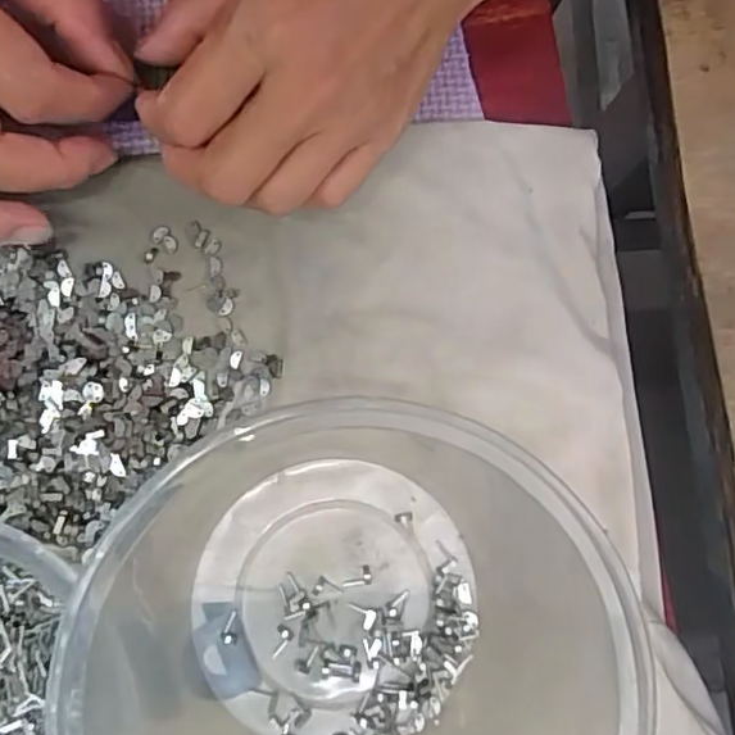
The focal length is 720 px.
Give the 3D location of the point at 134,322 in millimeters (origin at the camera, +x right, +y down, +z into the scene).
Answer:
(-83, -17, 249)

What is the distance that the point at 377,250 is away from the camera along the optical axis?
0.857ft

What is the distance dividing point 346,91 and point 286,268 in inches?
2.70

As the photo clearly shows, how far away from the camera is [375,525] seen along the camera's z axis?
26.1 cm

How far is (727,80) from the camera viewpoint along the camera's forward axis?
25.3cm

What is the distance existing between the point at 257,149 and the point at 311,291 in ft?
0.198

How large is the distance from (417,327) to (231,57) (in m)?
0.111

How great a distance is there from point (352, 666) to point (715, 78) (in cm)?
24.2

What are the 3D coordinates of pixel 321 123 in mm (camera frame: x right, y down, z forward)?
(-15, -76, 216)

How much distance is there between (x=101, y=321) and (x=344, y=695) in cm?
15.3

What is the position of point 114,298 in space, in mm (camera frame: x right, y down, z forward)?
(-90, -26, 249)

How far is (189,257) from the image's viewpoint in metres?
0.255

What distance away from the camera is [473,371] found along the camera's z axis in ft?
0.843

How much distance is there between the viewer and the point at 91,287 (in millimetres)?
247

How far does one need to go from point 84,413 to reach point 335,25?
0.484 ft

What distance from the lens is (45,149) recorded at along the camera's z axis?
0.713 ft

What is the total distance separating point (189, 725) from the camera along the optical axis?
0.249 metres

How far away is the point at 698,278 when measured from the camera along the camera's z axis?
24.9cm
